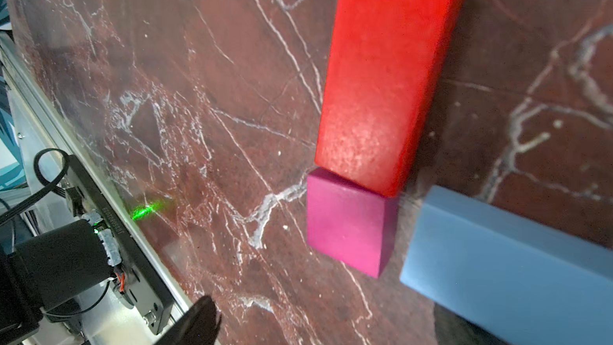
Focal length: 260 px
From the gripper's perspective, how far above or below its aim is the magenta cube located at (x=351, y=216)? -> up: 3.2 cm
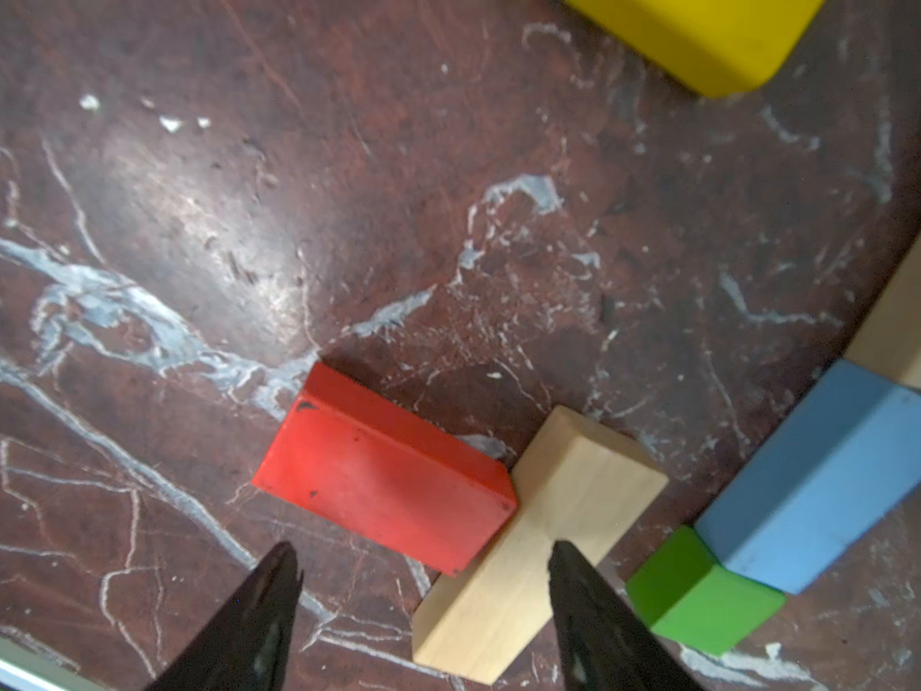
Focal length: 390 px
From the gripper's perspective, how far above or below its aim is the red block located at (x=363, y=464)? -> up: 2.1 cm
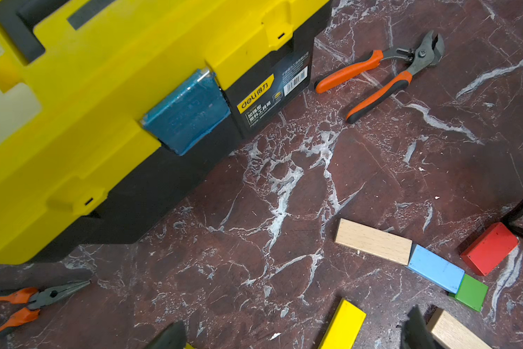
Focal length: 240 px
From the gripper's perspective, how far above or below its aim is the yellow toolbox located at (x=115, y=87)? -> up: 7.9 cm
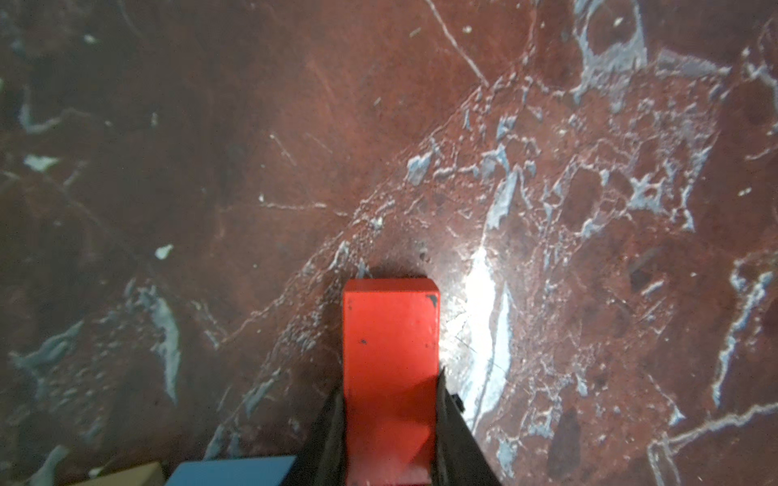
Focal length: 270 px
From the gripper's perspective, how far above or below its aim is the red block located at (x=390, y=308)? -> up: 3.6 cm
